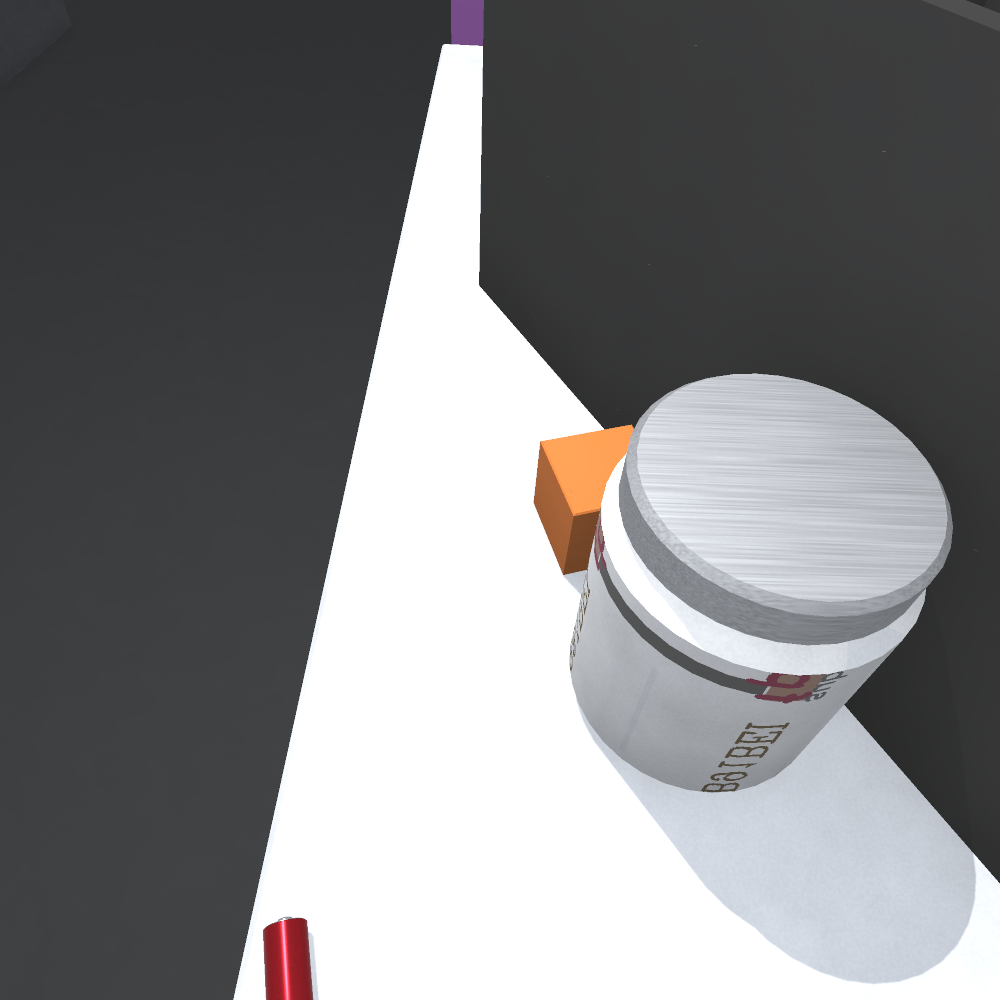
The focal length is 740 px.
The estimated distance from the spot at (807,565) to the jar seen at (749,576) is 1.2 cm.
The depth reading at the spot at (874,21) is 15.0 cm.
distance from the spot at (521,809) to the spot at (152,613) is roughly 111.8 cm
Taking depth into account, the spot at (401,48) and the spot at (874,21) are 302.8 cm apart.
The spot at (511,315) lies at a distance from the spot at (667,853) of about 23.6 cm.
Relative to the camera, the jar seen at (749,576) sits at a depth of 14.4 cm.
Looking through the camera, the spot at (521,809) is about 20.8 cm away.
